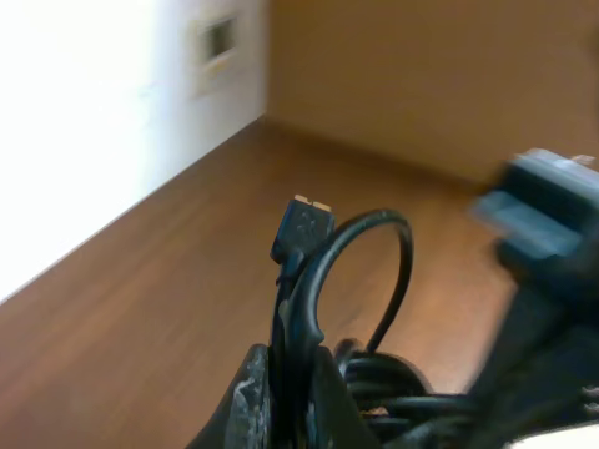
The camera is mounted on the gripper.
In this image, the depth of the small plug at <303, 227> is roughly 12 cm.
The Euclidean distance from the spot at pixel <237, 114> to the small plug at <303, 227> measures 83 cm.
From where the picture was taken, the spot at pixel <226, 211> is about 71 cm away.
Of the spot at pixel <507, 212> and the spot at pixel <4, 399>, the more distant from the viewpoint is the spot at pixel <4, 399>.
